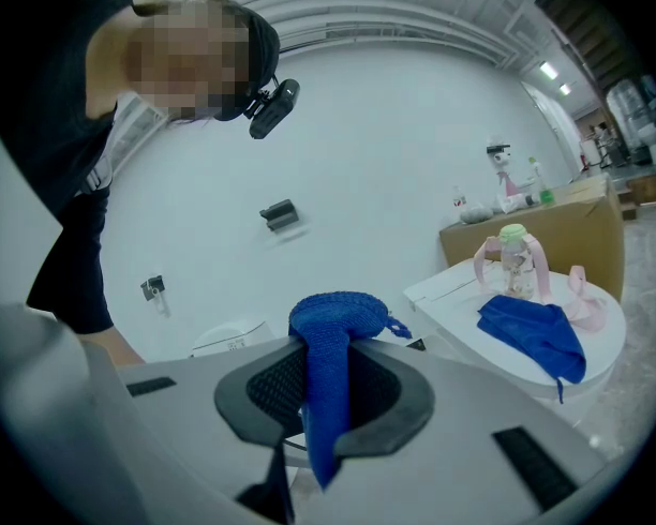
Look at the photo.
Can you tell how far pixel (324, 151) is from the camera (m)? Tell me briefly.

The range from the camera to pixel (324, 151) is 0.842 m.

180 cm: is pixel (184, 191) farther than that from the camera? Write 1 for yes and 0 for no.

0

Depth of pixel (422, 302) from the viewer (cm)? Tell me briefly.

Along the camera's viewing axis, pixel (422, 302) is 50.4 cm out.

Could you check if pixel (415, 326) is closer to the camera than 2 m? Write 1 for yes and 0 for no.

1

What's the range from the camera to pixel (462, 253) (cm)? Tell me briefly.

Measured from the camera, pixel (462, 253) is 68.4 cm away.

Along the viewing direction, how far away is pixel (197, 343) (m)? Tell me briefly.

From the viewpoint of this photo, pixel (197, 343) is 0.573 m away.

